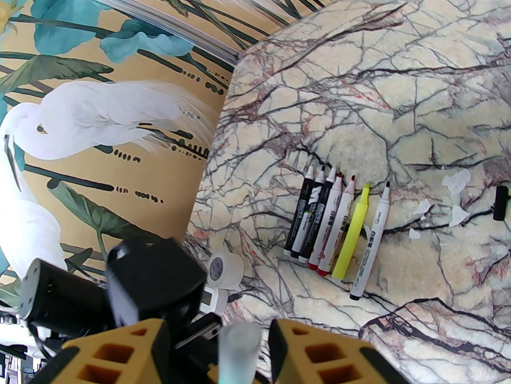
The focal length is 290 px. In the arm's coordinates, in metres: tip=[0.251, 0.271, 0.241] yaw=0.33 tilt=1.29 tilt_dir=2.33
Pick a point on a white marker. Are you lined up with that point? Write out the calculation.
White marker: at (380, 217)
Spot straight below the gripper: (423, 294)
Offset right in the image ≈ -0.030 m
Offset up in the image ≈ 0.100 m
Image right, in the arm's axes = (cos(yaw), sin(yaw)) = (cos(0.33), sin(0.33)) = (0.946, 0.324)
Image up, in the arm's axes = (-sin(yaw), cos(yaw)) = (-0.324, 0.946)
Move = offset right · image right + offset up · image up = -0.030 · (0.946, 0.324) + 0.100 · (-0.324, 0.946) = (-0.061, 0.085) m
Target = tip + move = (0.251, 0.271) + (-0.061, 0.085) = (0.190, 0.356) m
Length of the move = √((-0.061)² + 0.085²) = 0.105 m
Lined up (within 0.02 m)? 0.105 ≥ 0.02, so no
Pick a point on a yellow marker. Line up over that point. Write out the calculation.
Yellow marker: at (361, 206)
Spot straight below the gripper: (423, 294)
Offset right in the image ≈ -0.051 m
Offset up in the image ≈ 0.122 m
Image right, in the arm's axes = (cos(yaw), sin(yaw)) = (cos(0.33), sin(0.33)) = (0.946, 0.324)
Image up, in the arm's axes = (-sin(yaw), cos(yaw)) = (-0.324, 0.946)
Move = offset right · image right + offset up · image up = -0.051 · (0.946, 0.324) + 0.122 · (-0.324, 0.946) = (-0.088, 0.099) m
Target = tip + move = (0.251, 0.271) + (-0.088, 0.099) = (0.163, 0.370) m
Length of the move = √((-0.088)² + 0.099²) = 0.132 m
Lined up already (within 0.02 m)? 0.132 ≥ 0.02, so no
